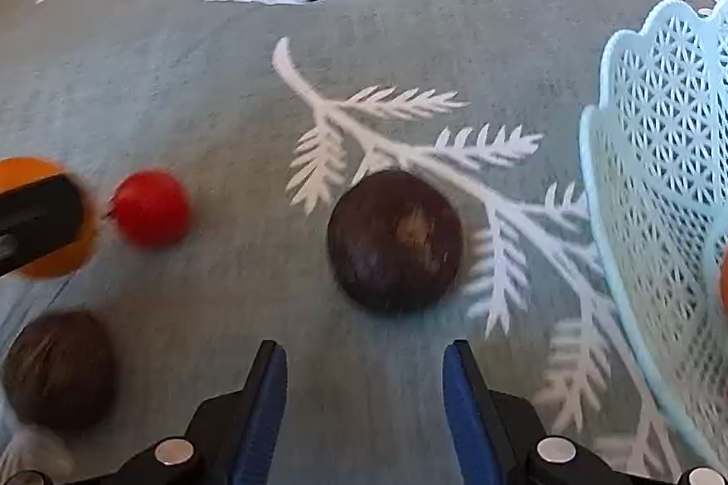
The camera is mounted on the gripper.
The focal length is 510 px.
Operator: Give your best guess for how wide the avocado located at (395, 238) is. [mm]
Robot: 39mm.
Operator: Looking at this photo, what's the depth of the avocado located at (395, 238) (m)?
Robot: 0.136m.
